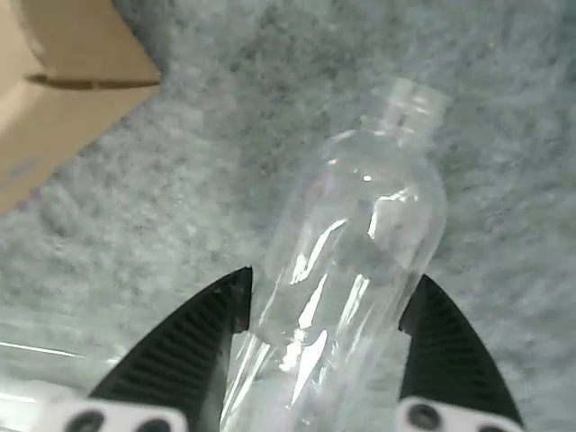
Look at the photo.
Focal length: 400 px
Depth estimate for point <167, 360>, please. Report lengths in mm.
91 millimeters.
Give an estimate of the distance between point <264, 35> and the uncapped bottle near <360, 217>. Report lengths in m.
0.065 meters.
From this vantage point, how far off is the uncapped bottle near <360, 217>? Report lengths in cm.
13.6 centimeters.
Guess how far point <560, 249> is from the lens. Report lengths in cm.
13.3 centimeters.
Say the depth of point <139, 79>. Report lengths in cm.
11.7 centimeters.
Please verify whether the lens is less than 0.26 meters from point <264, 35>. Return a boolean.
True
